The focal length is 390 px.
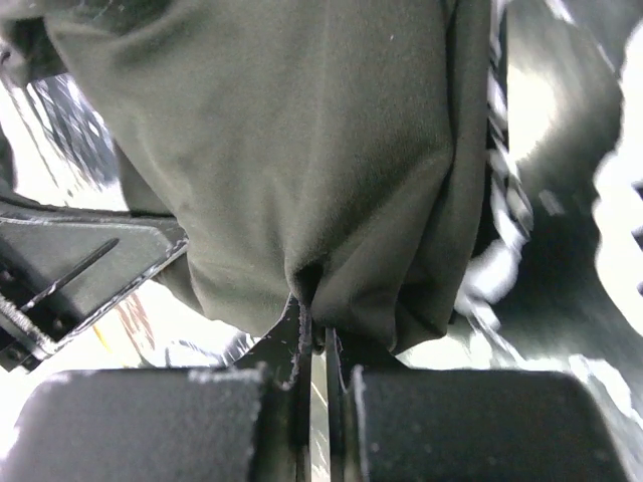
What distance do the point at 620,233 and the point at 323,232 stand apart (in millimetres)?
66

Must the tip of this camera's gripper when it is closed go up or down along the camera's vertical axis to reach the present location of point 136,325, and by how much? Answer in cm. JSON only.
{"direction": "down", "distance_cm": 7.2}

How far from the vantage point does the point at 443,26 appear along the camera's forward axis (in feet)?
0.265

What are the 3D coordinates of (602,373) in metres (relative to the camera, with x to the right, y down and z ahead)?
(0.065, 0.030, 0.091)

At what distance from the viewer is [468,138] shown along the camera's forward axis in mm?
87

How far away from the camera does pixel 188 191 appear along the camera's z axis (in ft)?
0.503

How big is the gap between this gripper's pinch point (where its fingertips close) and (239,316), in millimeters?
45

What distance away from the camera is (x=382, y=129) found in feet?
0.300

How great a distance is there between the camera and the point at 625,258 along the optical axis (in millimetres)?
78

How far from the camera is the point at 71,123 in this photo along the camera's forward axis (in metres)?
0.295

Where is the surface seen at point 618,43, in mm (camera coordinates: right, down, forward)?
(49, -34, 65)

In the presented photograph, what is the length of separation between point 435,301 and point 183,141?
0.106 metres

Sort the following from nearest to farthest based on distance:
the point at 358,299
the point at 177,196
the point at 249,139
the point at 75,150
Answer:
1. the point at 358,299
2. the point at 249,139
3. the point at 177,196
4. the point at 75,150

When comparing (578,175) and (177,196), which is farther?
(177,196)

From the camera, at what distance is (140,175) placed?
0.576ft

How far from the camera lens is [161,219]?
0.586 ft

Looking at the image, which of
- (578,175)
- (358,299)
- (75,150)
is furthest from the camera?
(75,150)

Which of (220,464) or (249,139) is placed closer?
(220,464)

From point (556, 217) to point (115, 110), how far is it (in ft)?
0.542

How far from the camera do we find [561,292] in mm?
90

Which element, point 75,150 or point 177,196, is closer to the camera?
point 177,196

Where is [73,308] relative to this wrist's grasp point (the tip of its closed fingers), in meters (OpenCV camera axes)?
(-0.111, 0.009, 0.025)

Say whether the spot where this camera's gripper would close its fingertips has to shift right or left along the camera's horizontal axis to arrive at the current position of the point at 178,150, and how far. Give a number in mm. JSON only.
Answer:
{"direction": "left", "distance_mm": 54}

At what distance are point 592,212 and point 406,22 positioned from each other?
0.055 meters

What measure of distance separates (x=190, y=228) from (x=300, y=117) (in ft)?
0.251

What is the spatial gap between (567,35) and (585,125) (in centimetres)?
1.6

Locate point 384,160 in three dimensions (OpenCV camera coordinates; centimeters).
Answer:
(1.4, -2.0, 9.4)
